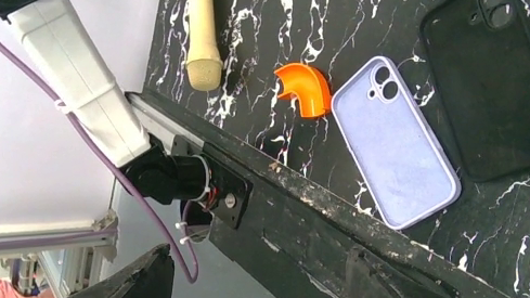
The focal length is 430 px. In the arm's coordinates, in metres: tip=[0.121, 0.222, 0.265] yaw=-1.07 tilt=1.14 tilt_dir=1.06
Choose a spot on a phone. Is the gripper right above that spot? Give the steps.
Phone: pixel (410, 178)
Where the gripper would land: (518, 228)
Error right in the picture ≈ -0.085 m
Error up in the picture ≈ 0.042 m
Picture right, in the arm's axes = (cos(yaw), sin(yaw)) = (cos(-1.07), sin(-1.07)) = (0.480, -0.877)
Picture up, in the arm's axes = (-sin(yaw), cos(yaw)) = (0.877, 0.480)
Move = error right × picture right + error up × picture up = -0.085 × (0.480, -0.877) + 0.042 × (0.877, 0.480) = (-0.004, 0.095) m
Target = tip + move = (0.121, 0.222) + (-0.004, 0.095) = (0.117, 0.317) m
Length of the move = √((-0.004)² + 0.095²) = 0.095 m
Lined up (within 0.02 m)? 0.095 ≥ 0.02, so no
